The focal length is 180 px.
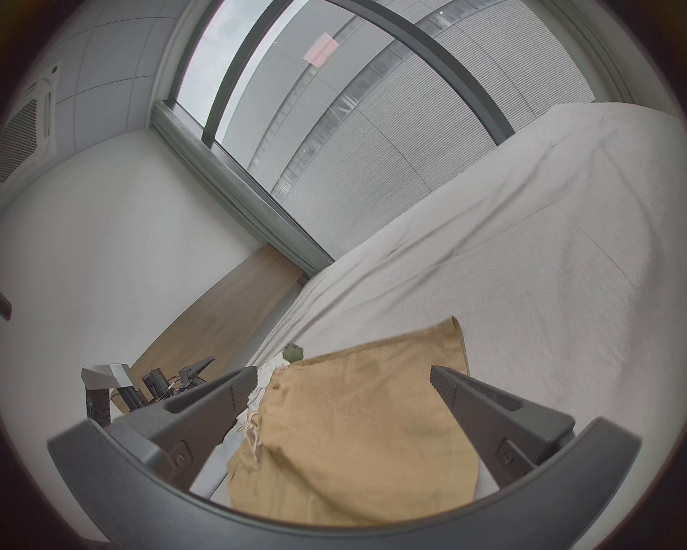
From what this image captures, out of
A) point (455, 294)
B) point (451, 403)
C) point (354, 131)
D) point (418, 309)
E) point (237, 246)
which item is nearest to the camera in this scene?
point (451, 403)

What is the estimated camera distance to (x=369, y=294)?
1.620ft

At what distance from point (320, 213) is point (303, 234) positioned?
0.227 m

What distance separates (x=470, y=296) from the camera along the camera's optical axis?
23.1cm

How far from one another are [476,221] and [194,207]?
1.751 metres

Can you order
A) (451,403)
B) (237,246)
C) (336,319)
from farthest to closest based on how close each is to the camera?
(237,246) > (336,319) > (451,403)

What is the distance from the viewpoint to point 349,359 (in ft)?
1.100

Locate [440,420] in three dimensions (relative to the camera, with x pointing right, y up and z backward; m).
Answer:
(0.093, -0.139, -0.137)

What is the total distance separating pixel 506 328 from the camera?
0.156 metres

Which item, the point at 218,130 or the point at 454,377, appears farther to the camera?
the point at 218,130

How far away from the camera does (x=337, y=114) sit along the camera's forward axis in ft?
2.795

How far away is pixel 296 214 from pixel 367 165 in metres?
0.655

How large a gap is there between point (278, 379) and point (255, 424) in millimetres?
125

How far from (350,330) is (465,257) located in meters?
0.289

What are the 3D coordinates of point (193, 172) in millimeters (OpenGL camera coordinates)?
(-1337, 921, -1225)

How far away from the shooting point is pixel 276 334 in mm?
960

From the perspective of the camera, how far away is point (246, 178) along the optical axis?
1.292m

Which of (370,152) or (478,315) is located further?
(370,152)

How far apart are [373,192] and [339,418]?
1.107 meters

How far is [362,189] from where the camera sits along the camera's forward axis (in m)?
1.068

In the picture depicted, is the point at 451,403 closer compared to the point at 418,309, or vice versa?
the point at 451,403

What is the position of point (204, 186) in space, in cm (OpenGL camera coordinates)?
(-122.1, 78.8, -129.1)

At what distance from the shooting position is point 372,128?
0.844 m
